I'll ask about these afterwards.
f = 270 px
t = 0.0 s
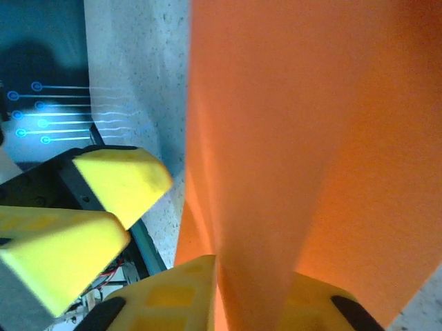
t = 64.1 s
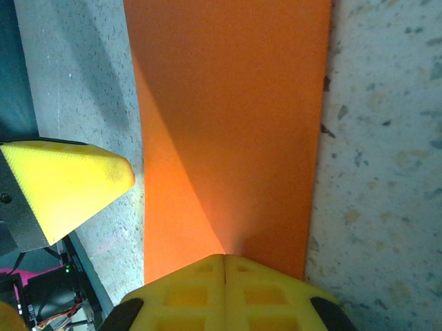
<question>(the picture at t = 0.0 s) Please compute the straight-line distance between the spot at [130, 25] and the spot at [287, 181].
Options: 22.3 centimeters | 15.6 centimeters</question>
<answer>22.3 centimeters</answer>
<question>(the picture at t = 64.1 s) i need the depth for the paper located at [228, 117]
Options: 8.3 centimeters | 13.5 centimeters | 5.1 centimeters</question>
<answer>8.3 centimeters</answer>
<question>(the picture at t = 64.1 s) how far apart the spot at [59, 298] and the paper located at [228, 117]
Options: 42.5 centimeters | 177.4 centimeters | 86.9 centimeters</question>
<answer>42.5 centimeters</answer>
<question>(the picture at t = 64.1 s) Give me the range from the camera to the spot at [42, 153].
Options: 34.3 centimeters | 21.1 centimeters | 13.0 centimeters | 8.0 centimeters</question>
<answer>13.0 centimeters</answer>
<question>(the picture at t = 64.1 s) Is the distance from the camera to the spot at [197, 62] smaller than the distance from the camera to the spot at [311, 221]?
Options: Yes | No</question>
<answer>No</answer>
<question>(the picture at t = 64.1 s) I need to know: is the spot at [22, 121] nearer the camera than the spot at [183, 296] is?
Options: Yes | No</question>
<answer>No</answer>
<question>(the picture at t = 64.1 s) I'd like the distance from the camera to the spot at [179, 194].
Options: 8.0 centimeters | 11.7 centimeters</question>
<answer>11.7 centimeters</answer>
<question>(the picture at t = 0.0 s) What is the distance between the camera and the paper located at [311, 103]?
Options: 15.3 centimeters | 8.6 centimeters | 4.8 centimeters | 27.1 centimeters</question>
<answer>8.6 centimeters</answer>
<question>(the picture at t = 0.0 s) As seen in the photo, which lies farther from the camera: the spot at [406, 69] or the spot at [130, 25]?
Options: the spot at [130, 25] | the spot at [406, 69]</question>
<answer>the spot at [130, 25]</answer>
